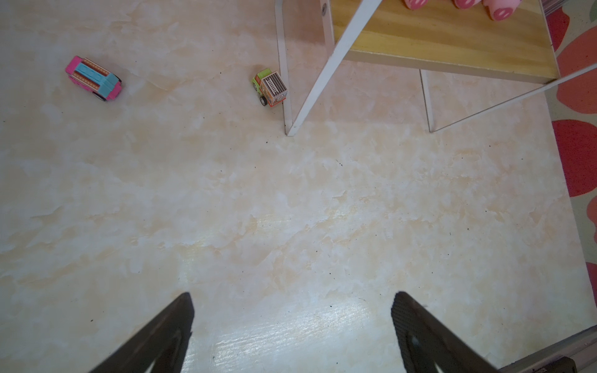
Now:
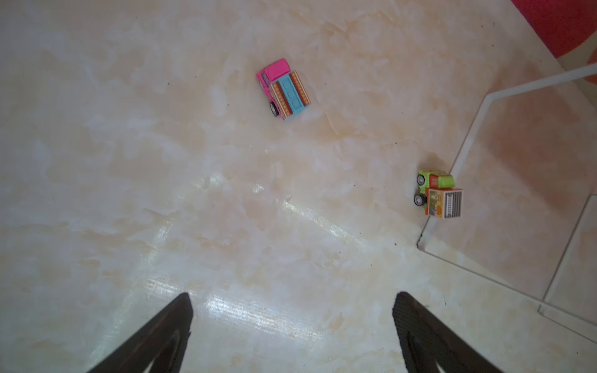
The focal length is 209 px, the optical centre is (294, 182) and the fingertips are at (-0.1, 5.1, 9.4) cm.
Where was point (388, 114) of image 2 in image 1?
[201, 56]
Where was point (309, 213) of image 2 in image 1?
[176, 154]
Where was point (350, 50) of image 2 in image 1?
[143, 30]
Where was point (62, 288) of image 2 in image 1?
out of view
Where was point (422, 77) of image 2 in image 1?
[213, 19]
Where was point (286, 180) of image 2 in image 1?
[141, 141]
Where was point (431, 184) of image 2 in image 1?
[259, 83]
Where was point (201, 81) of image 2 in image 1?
[29, 106]
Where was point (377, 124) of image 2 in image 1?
[196, 67]
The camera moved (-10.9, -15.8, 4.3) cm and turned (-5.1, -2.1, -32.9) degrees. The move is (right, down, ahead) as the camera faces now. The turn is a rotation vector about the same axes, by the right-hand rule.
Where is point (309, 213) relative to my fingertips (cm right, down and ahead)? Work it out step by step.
In image 1: (176, 154)
Lens distortion: small
Corrected for the turn = (176, 154) rotated by (5.1, 2.1, 32.9) degrees = (222, 78)
Parallax in y = 78 - 213 = -135 px
Pixels from centre = 78 - 182 = -104 px
Depth = (focal length * move down - pixels from centre * move ahead) / parallax = (209 * (-15.8) - (-104) * 4.3) / (-135) = (-3302.2 - (-447.2)) / (-135) = -2855 / (-135) = 21.1 cm
Right of the camera ≈ 1.6 cm
Down from the camera ≈ 2.9 cm
Offset = (right, down, depth) - fingertips = (1.6, 2.9, 21.1) - (-0.1, 5.1, 9.4) = (1.7, -2.2, 11.7) cm
If I closed now, would that point be between the fingertips? no
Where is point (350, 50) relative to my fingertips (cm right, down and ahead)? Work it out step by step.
In image 1: (143, 30)
Lens distortion: small
Corrected for the turn = (143, 30) rotated by (5.1, 2.1, 32.9) degrees = (260, -58)
Parallax in y = -58 - 50 = -108 px
Pixels from centre = -58 - 182 = -240 px
Depth = (focal length * move down - pixels from centre * move ahead) / parallax = (209 * (-15.8) - (-240) * 4.3) / (-108) = (-3302.2 - (-1032)) / (-108) = -2270.2 / (-108) = 21.0 cm
Right of the camera ≈ 5.7 cm
Down from the camera ≈ -12.4 cm
Offset = (right, down, depth) - fingertips = (5.7, -12.4, 21.0) - (-0.1, 5.1, 9.4) = (5.8, -17.5, 11.6) cm
If I closed now, would that point be between the fingertips? no
